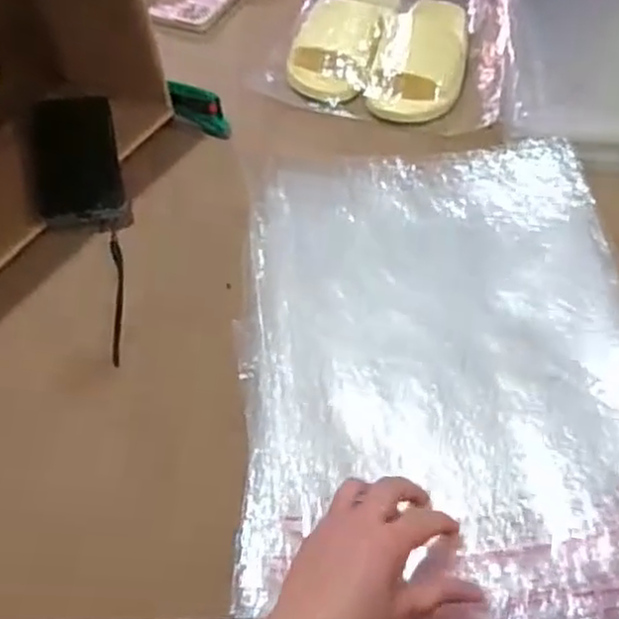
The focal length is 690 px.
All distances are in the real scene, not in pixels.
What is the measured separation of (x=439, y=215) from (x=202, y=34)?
45.1cm

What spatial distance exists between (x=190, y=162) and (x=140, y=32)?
0.135m

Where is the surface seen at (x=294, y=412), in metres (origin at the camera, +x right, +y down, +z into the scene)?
(-0.009, 0.083, 0.544)

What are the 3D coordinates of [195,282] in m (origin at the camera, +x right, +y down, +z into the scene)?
(-0.115, -0.024, 0.773)

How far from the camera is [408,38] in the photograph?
83.7cm

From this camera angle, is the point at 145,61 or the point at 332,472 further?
the point at 145,61

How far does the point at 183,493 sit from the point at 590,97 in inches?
25.67

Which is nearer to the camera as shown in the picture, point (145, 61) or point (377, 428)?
point (377, 428)

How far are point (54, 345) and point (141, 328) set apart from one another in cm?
8.8

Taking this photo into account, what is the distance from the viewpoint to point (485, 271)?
63.1 centimetres

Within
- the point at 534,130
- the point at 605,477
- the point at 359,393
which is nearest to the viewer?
the point at 605,477

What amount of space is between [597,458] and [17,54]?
2.662ft

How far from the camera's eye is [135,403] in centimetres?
72.8

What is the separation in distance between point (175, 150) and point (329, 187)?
0.628ft

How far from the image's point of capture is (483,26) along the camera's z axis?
3.035 feet

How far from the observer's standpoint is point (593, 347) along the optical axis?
564 millimetres

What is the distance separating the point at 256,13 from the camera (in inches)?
39.37

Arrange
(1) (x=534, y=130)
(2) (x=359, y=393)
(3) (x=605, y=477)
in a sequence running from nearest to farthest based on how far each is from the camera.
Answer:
(3) (x=605, y=477) → (2) (x=359, y=393) → (1) (x=534, y=130)

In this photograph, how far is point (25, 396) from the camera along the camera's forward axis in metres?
0.650

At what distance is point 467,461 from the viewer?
51.4cm

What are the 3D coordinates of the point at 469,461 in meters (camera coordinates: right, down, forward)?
(0.125, 0.118, 0.513)

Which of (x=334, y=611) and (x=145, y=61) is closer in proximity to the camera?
(x=334, y=611)

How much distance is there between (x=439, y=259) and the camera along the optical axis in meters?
0.642
